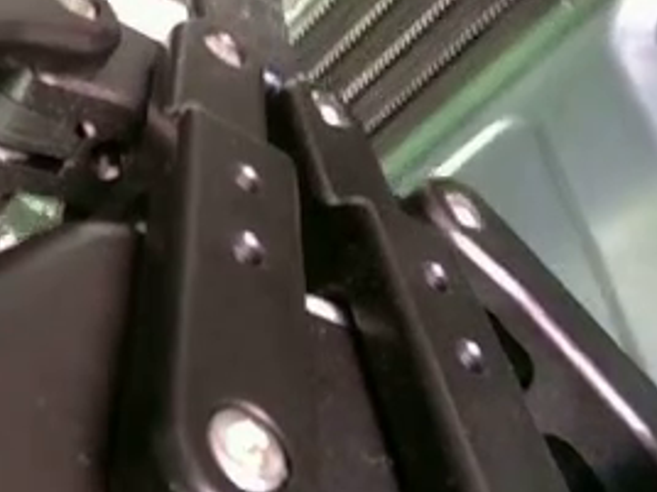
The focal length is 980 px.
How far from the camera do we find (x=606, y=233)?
0.193 metres

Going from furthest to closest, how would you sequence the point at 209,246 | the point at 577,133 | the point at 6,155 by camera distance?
1. the point at 577,133
2. the point at 6,155
3. the point at 209,246

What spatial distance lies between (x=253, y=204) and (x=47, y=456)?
38mm

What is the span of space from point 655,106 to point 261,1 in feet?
0.277

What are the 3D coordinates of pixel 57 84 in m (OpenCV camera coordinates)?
(-0.031, -0.019, 0.109)

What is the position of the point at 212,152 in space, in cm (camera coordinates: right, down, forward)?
(-1.2, -1.0, 10.0)

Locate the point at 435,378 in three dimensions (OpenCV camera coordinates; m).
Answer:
(0.009, 0.012, 0.092)

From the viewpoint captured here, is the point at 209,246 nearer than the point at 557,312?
Yes

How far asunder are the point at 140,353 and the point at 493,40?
0.159 metres

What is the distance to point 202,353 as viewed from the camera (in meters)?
0.075

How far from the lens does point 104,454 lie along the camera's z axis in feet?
0.234

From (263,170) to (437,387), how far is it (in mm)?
30

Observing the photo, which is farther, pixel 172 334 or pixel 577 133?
pixel 577 133

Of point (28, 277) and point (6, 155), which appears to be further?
point (6, 155)

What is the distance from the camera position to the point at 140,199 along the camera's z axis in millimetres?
106

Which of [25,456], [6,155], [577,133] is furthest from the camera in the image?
[577,133]

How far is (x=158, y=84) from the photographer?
0.388ft

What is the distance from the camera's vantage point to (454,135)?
0.769 feet

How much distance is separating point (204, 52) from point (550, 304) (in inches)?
2.08

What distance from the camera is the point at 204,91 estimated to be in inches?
4.63

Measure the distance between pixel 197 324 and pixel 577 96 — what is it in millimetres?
153

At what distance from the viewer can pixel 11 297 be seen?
7.7 cm

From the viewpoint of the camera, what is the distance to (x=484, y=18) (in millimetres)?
213
